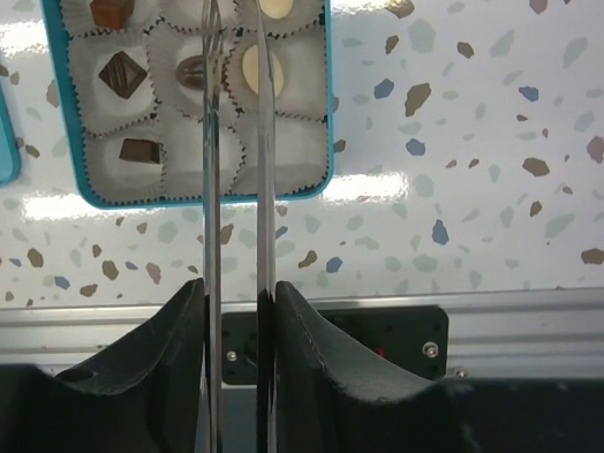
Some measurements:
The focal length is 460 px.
Pulling the chocolate at column 123, row 75 toward the side edge of the photo it's closest to: right or left? -> left
Sideways bump of the chocolate at column 123, row 75 with the gripper: trailing edge is right or left, camera view? -> right
